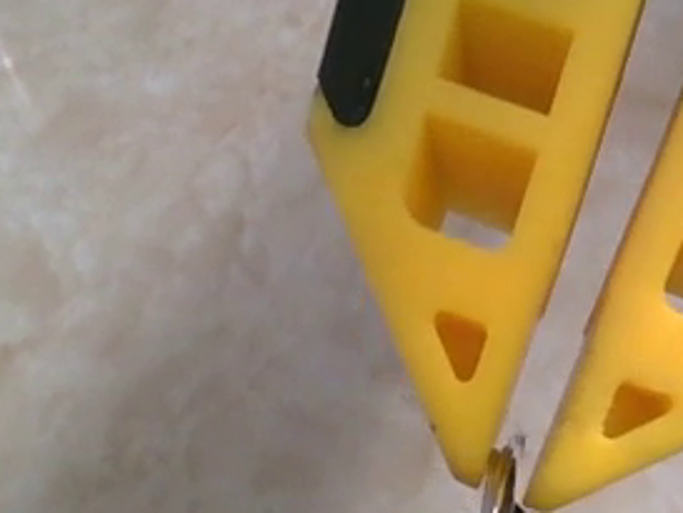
**Work out how far the spot at pixel (621, 429) is from the camera's viewpoint. Roughly is fine.**
9 cm

**What distance is there between the spot at pixel (384, 504) and the spot at pixel (621, 429)? Roughly is fine.**
29 cm

**Of the spot at pixel (156, 459) and the spot at pixel (313, 191), which lies nearer to the camera?**
the spot at pixel (156, 459)

